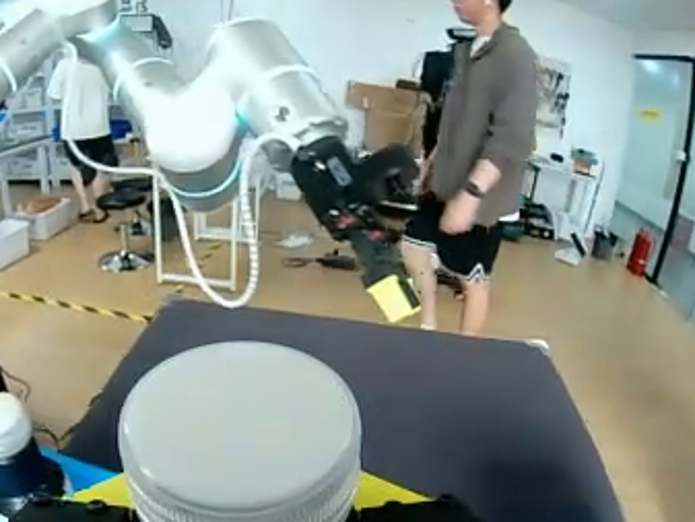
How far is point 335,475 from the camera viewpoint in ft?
0.214

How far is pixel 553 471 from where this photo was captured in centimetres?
46.9

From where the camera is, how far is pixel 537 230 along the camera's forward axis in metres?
4.090

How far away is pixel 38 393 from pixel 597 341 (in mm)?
3023

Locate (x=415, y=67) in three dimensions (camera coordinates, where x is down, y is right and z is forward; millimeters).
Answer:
(-1920, 735, 4011)

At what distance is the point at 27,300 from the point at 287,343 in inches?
78.61

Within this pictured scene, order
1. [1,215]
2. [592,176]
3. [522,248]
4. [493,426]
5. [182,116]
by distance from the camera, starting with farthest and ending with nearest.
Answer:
[592,176], [522,248], [1,215], [493,426], [182,116]

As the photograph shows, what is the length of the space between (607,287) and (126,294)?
3591 mm

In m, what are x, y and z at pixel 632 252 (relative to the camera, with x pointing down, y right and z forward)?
(-0.177, 2.933, 3.775)

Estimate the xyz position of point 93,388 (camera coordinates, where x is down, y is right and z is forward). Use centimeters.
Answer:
(47.7, -95.4, 140.3)

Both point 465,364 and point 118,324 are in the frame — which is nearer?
point 465,364

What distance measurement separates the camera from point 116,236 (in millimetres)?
2704

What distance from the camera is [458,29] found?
7.469 ft

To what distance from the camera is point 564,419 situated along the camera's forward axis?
0.564m

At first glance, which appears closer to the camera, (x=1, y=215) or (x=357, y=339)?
(x=357, y=339)

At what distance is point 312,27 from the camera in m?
3.847

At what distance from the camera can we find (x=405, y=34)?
153.16 inches

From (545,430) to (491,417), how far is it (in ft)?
0.283

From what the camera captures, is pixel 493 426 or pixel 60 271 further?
pixel 60 271

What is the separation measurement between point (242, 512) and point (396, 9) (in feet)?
14.930

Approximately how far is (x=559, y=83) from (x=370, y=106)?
2142 mm

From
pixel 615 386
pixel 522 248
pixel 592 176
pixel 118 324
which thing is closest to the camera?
pixel 118 324

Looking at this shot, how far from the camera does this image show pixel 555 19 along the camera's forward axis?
3.770m
